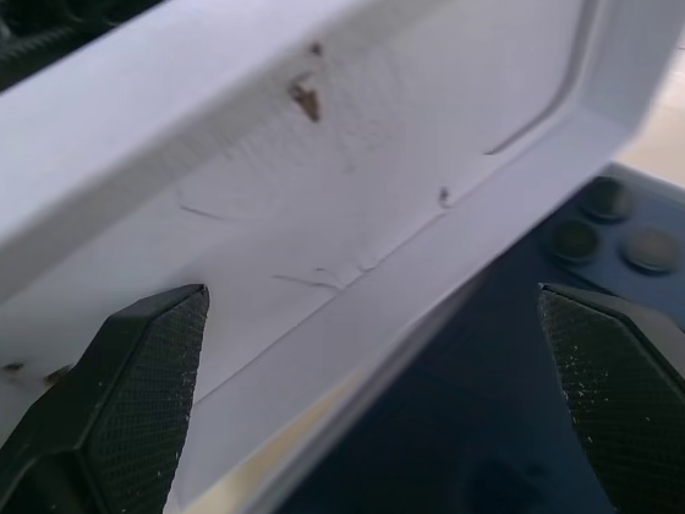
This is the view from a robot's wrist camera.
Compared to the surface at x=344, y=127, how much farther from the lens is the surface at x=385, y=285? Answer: approx. 3.1 cm
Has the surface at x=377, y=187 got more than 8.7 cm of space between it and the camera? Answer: yep
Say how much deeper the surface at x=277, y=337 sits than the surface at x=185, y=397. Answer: approx. 3.4 cm
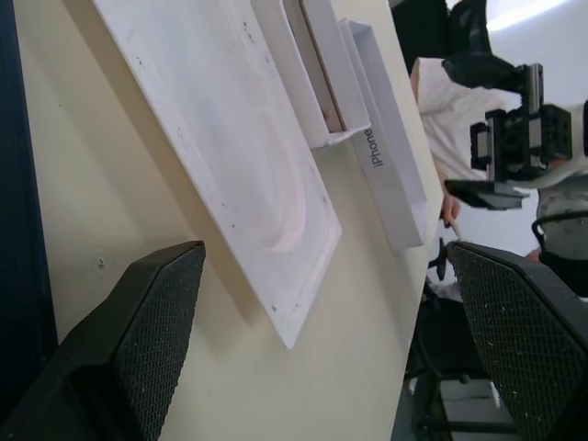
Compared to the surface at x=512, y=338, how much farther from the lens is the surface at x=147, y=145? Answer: approx. 2.9 cm
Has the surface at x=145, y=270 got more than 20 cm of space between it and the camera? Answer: nope
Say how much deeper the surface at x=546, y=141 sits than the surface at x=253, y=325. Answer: approx. 12.4 cm
